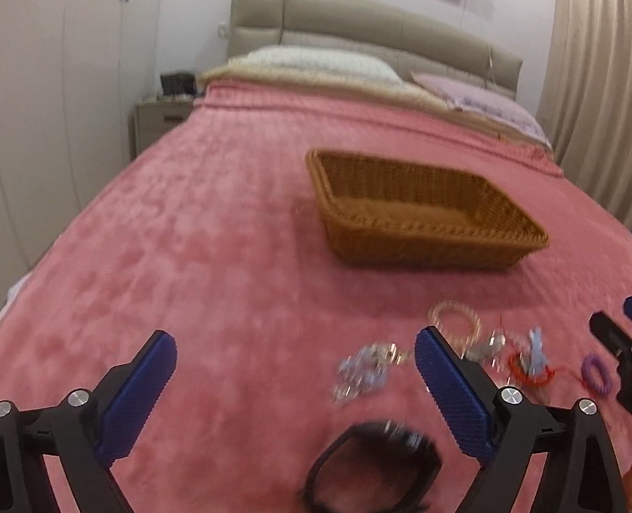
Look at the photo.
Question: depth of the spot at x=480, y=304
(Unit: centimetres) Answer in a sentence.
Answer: Measured from the camera, the spot at x=480, y=304 is 28.2 centimetres away.

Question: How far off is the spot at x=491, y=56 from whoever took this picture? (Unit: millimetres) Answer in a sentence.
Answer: The z-distance from the camera to the spot at x=491, y=56 is 1479 millimetres.

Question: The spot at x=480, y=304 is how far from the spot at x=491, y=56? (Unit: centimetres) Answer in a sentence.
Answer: The actual distance between the spot at x=491, y=56 and the spot at x=480, y=304 is close to 206.1 centimetres.

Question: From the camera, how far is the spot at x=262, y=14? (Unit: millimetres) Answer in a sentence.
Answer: The spot at x=262, y=14 appears at a camera distance of 1301 millimetres.

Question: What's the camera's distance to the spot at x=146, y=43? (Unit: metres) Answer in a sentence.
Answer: The spot at x=146, y=43 is at a depth of 1.303 metres.

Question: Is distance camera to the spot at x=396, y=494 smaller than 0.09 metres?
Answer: No

